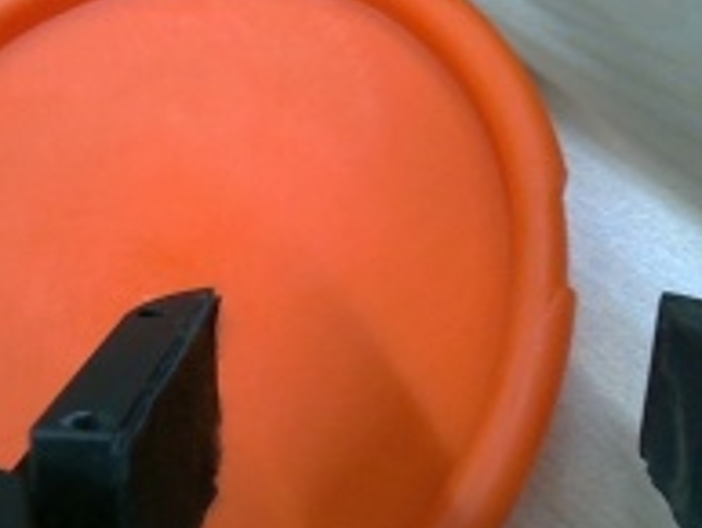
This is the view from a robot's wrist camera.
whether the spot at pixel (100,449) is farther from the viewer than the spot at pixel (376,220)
No
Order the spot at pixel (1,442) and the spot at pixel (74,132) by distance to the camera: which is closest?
The spot at pixel (1,442)
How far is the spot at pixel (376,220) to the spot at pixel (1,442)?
8 cm
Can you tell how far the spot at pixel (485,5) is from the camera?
16 cm
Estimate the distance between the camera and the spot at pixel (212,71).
16 cm
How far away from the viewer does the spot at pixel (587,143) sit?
14 cm
